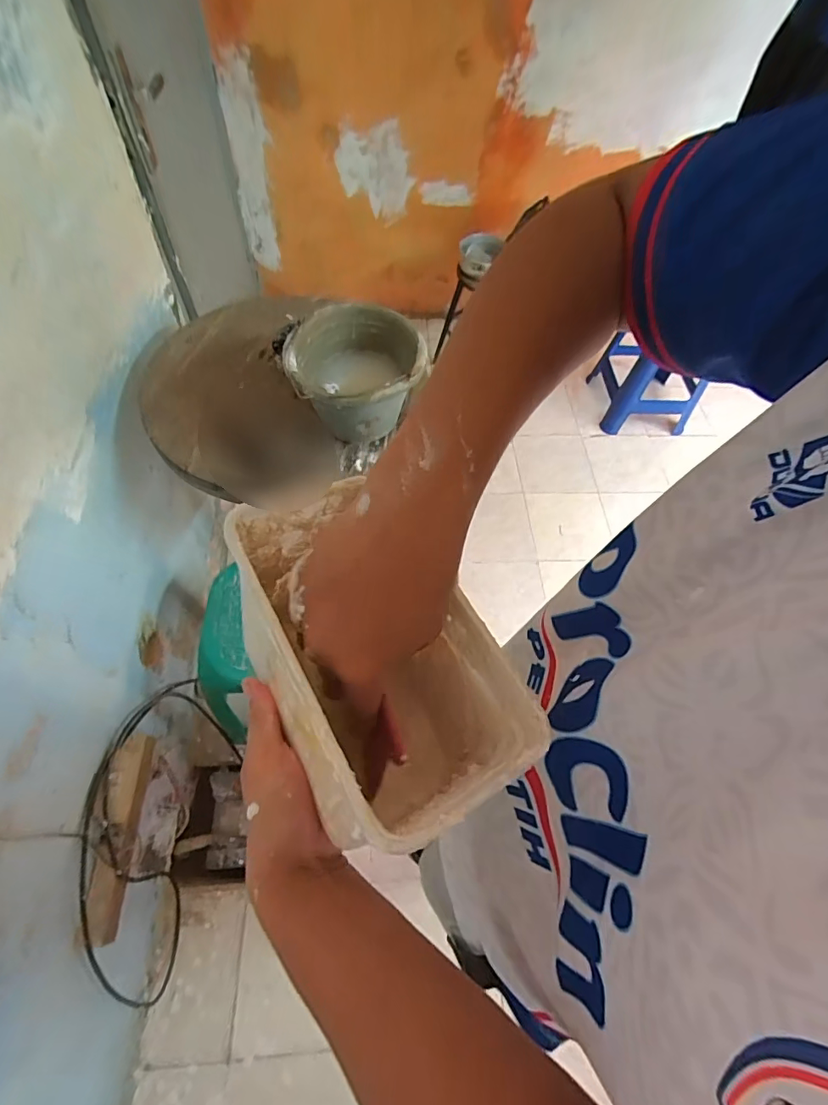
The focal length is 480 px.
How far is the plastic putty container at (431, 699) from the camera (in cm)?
29.7
